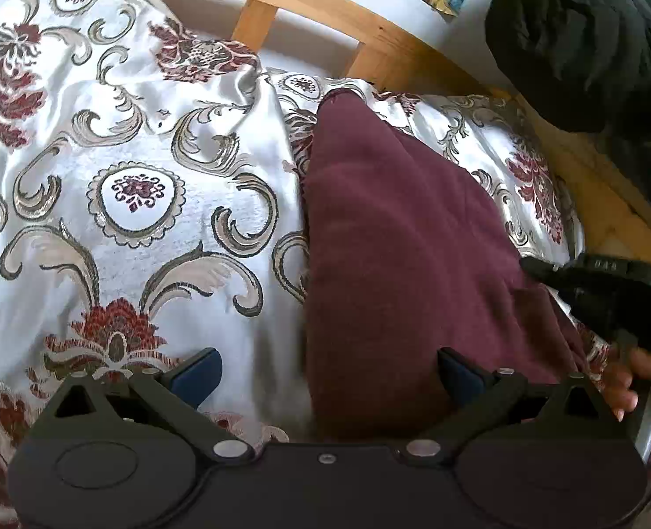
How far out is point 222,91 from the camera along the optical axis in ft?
1.006

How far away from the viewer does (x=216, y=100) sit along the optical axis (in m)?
0.293

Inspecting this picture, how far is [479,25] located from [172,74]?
1.951ft

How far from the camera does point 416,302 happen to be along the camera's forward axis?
0.526 ft

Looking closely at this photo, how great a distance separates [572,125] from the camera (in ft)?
1.130

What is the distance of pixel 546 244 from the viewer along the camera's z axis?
1.232 feet

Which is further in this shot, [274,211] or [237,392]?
[274,211]

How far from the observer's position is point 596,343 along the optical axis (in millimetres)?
254

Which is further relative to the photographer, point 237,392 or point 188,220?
point 188,220

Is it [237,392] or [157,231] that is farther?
[157,231]

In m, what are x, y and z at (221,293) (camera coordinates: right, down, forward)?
(-0.058, 0.016, 0.177)

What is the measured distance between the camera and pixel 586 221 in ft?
1.451

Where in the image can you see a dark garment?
(587, 46)

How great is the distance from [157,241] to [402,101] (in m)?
0.410

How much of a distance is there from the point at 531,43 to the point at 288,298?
0.404m

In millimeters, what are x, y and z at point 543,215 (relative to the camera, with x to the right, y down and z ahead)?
(314, -73, 396)

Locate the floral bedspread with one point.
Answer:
(148,156)

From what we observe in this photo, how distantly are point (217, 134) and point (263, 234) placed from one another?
10.9 cm

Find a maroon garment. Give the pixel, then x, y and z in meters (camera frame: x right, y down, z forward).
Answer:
[402, 245], at (0.042, -0.011, 0.178)

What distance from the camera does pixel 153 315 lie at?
149mm
